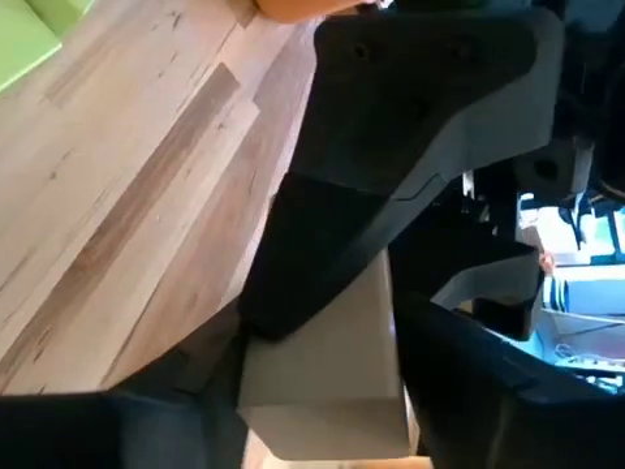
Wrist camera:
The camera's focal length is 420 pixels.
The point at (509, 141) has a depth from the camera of 0.10 m.
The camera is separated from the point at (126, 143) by 0.22 m.
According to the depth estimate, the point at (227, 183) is 0.28 m from the camera.
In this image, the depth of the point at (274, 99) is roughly 0.32 m.
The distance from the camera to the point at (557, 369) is 0.07 m.
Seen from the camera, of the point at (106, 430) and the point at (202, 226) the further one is the point at (202, 226).
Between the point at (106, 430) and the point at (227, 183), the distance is 0.25 m.
